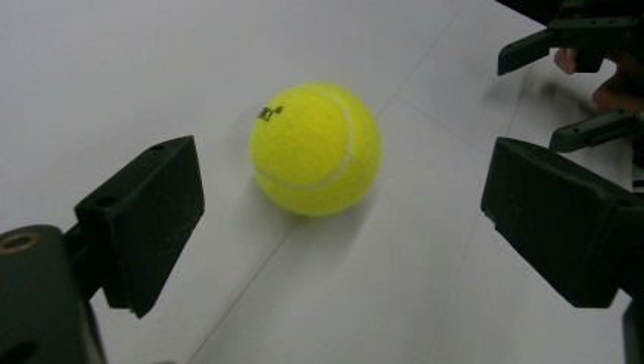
<question>The ball — how wide is it in reality (centimetres)?</question>
<answer>~6 centimeters</answer>
